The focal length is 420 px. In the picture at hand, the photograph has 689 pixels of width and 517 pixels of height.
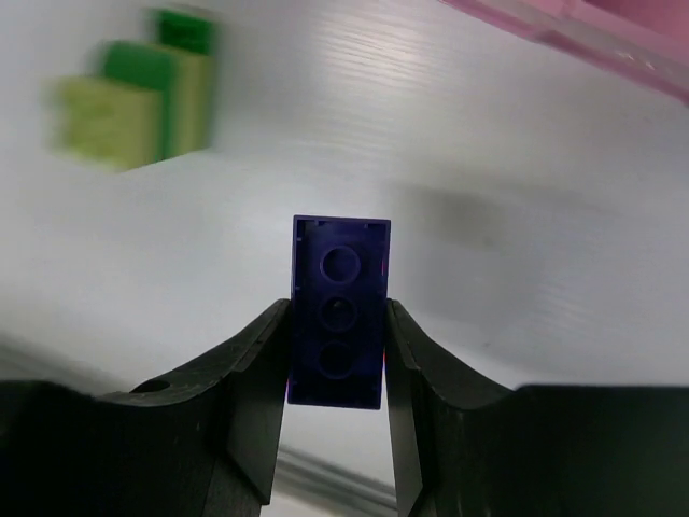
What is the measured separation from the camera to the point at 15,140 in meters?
0.239

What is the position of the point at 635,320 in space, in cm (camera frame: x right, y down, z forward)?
(14.1, 3.2, 20.9)

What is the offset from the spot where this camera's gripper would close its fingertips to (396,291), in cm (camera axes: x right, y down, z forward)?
(2.9, 0.0, 8.0)

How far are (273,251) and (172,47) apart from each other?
0.359 feet

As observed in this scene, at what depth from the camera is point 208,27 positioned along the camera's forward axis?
0.193 m

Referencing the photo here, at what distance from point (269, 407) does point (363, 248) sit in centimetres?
5.8

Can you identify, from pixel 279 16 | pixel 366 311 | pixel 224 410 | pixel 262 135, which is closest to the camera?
pixel 224 410

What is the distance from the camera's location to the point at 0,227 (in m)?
0.267

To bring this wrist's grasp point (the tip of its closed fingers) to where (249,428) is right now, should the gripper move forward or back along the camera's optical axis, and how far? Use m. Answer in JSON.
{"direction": "back", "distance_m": 0.061}

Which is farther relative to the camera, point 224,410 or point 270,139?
point 270,139

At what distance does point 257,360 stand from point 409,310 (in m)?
0.148

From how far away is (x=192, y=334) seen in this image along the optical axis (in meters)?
0.271

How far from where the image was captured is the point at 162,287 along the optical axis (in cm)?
26.0

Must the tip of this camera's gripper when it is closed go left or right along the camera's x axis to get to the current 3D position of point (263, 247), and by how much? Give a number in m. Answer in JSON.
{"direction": "left", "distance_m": 0.044}

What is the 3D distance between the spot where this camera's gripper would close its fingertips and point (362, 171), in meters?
0.083

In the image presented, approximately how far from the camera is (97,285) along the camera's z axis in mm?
271

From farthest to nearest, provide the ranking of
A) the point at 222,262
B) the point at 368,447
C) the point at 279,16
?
the point at 368,447 > the point at 222,262 > the point at 279,16

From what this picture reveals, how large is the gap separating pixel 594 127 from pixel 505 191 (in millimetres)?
44

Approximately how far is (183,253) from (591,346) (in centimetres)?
23.1

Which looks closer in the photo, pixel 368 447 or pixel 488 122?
pixel 488 122

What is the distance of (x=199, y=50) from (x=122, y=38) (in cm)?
4.1

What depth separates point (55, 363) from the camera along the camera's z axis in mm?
311

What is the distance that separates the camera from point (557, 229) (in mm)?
199

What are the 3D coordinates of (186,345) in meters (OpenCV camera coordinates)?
(-0.110, 0.059, 0.276)

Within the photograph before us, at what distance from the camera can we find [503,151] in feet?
0.622

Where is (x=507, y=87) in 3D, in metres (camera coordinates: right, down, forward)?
(0.065, -0.071, 0.179)

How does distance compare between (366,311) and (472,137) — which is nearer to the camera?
(366,311)
